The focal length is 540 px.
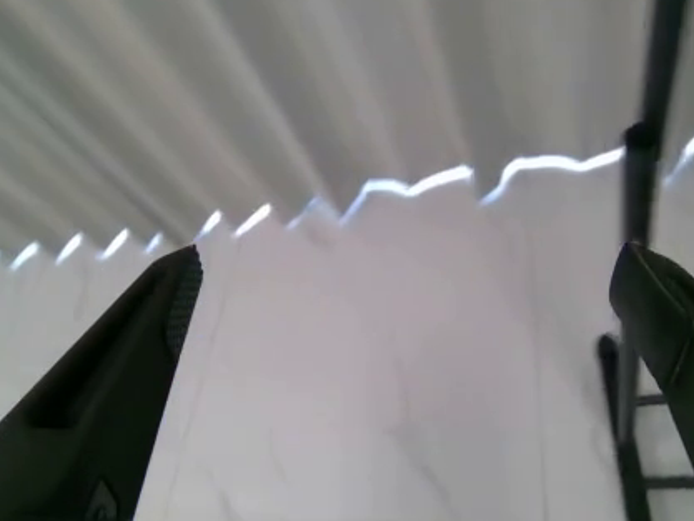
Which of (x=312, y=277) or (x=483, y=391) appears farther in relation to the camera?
(x=312, y=277)

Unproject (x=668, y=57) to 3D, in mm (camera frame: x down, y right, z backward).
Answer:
(-116, 184, -304)

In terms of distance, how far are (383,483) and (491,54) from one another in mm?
874

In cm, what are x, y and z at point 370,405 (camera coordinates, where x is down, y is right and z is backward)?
(30.9, 5.1, -114.1)

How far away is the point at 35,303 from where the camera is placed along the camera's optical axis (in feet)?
5.71

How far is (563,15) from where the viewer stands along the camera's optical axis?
985 millimetres

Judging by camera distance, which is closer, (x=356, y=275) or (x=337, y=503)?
(x=337, y=503)

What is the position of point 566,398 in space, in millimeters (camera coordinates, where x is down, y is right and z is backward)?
(262, 417, -1001)

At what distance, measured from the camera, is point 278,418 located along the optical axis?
3.952 ft

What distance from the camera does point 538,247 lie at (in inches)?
47.52

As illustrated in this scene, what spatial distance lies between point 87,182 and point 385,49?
892 millimetres

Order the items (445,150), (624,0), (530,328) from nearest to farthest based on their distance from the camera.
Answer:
(624,0), (530,328), (445,150)

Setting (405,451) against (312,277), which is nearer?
(405,451)

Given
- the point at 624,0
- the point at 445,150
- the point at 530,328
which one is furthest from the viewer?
the point at 445,150

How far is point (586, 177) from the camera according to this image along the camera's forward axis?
4.156 feet

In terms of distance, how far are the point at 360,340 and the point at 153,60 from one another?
0.74m

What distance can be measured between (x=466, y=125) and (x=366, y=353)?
55.0cm

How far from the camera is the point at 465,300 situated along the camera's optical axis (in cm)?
119.9

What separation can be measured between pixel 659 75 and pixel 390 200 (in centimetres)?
113.9

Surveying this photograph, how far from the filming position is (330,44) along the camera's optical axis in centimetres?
109.2

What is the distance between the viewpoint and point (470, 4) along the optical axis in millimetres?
985

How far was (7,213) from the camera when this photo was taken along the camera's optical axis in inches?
65.85

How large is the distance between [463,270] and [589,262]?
0.27 meters
